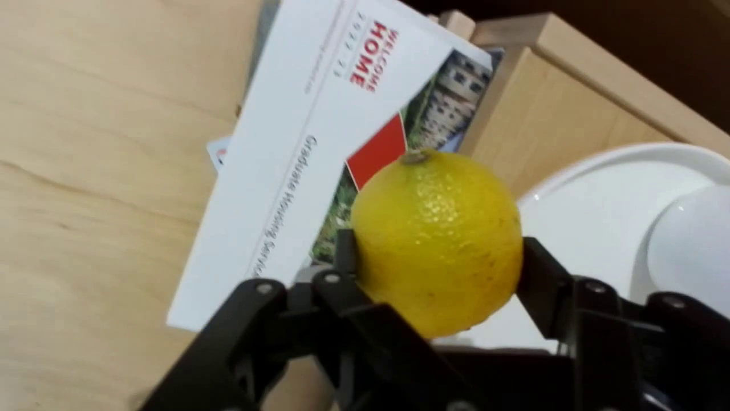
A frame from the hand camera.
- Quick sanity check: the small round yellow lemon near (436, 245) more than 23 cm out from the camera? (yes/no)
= no
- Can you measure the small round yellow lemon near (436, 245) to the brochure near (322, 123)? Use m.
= 0.12
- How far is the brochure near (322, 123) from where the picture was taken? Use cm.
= 23
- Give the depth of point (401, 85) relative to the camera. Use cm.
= 24
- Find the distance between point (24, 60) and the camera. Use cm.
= 20
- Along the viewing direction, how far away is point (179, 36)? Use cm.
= 21
